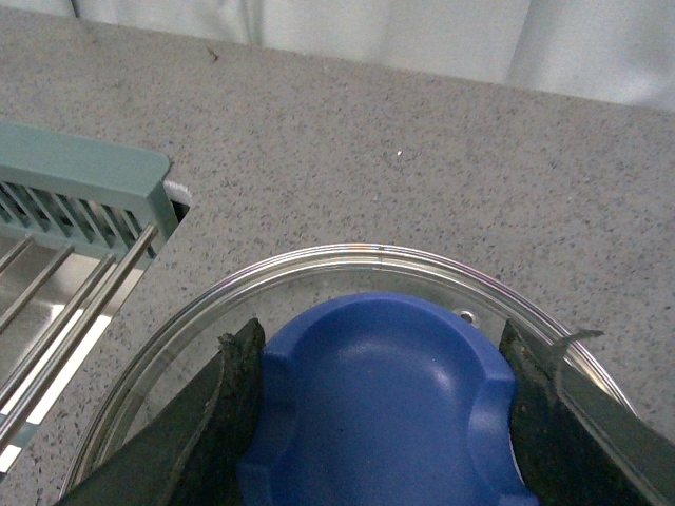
From the viewpoint of this photo, pixel 89,103 is 12 inches away.
Pixel 639,349 is at a depth of 7 inches.
Weighing pixel 307,355 against pixel 631,114 for camera distance, the nearer is pixel 307,355.
Pixel 504,70 appears at a camera distance of 13 inches.
Along the camera's viewing axis, pixel 359,21 is 13 inches out.
